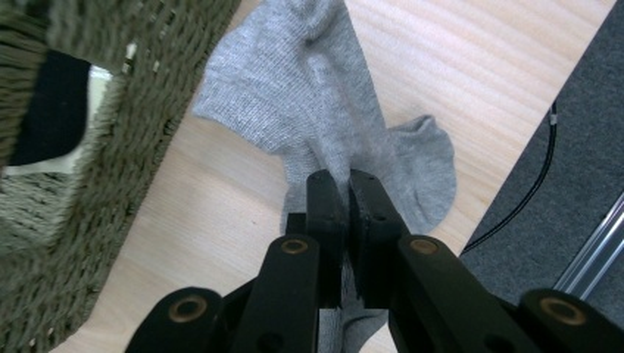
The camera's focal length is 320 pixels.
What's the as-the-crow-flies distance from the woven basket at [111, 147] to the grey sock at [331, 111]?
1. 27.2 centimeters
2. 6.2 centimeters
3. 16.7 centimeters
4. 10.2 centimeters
4. 10.2 centimeters
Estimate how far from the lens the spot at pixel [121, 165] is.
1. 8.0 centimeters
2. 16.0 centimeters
2. 16.0 centimeters
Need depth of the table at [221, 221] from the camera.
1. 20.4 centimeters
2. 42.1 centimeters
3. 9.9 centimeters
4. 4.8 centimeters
1. 20.4 centimeters
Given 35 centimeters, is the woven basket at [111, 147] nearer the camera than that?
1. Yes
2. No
1. Yes
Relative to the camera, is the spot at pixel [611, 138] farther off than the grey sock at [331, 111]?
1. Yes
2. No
1. Yes
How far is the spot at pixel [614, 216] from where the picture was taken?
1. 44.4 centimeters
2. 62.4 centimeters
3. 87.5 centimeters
3. 87.5 centimeters
